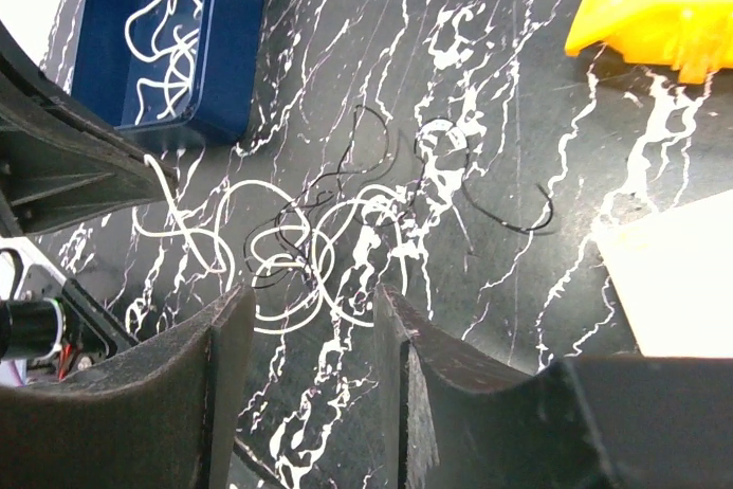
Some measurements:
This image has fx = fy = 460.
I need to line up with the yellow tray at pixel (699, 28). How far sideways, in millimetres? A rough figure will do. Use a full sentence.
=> Relative to the jaws, the side-to-side position of the yellow tray at pixel (699, 28) is 152 mm to the right.
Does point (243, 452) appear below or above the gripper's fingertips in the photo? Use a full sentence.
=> In the photo, point (243, 452) is below the gripper's fingertips.
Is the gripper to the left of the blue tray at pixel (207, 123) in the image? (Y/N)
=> N.
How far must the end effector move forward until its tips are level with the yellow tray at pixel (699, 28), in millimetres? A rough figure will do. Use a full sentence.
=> The gripper's remaining advance to be level with the yellow tray at pixel (699, 28) is 93 mm.
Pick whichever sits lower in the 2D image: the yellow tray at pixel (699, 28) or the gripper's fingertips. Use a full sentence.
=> In the 2D image, the gripper's fingertips appear lower than the yellow tray at pixel (699, 28).
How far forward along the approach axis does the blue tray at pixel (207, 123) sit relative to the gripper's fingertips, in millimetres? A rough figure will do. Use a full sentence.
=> The fingertips would draw level with the blue tray at pixel (207, 123) after a forward move of 222 mm.
